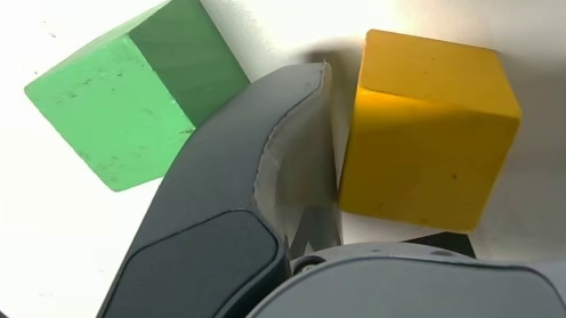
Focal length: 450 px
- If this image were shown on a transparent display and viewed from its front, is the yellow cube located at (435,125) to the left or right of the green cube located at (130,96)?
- right
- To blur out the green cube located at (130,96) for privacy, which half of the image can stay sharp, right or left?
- right
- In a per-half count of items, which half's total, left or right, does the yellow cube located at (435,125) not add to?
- left
